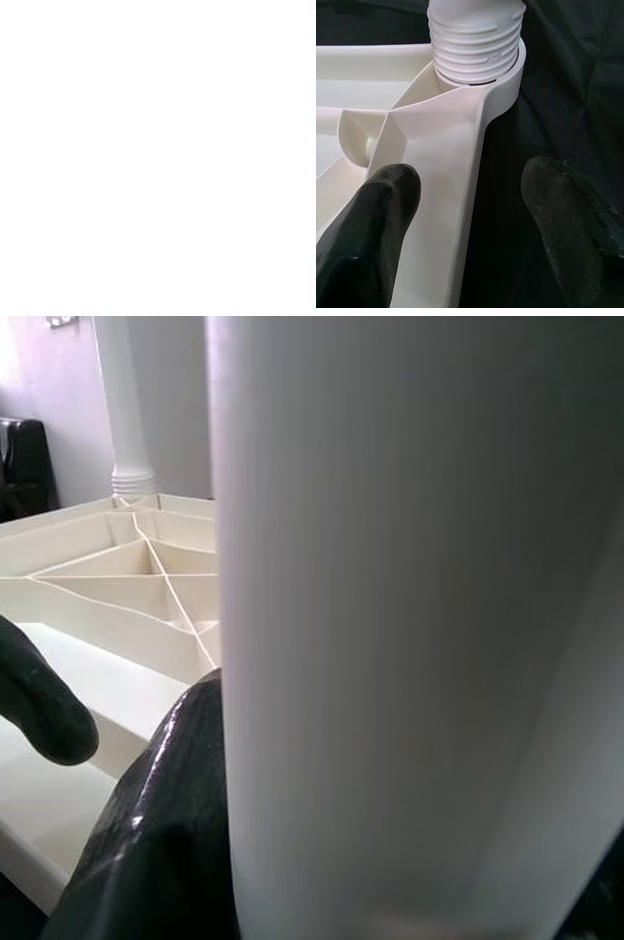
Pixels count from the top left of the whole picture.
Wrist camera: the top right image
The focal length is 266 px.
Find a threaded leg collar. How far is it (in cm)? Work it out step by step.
Position in the image: (476, 46)
Edges: (431, 40), (519, 40)
Size in pixels = 519 − 431 = 88 px
Actual size ≈ 5.0 cm
Depth = focal length × actual size ÷ size in pixels = 266 × 5.0 ÷ 88 = 15.1 cm
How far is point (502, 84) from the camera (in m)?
0.157
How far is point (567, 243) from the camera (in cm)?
7.0
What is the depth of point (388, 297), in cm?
6.8
